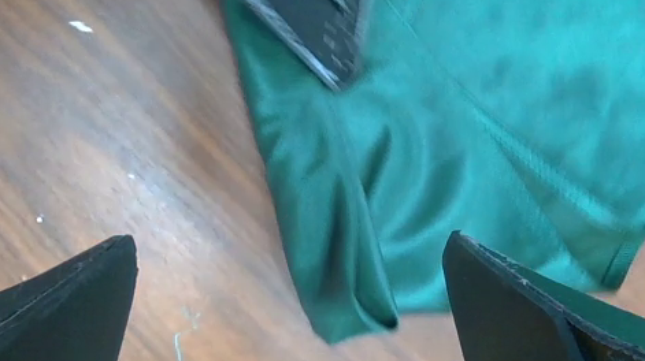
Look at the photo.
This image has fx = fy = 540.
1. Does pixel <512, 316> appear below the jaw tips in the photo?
yes
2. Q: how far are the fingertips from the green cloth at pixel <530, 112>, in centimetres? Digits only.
15.9
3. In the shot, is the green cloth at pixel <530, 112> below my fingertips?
no
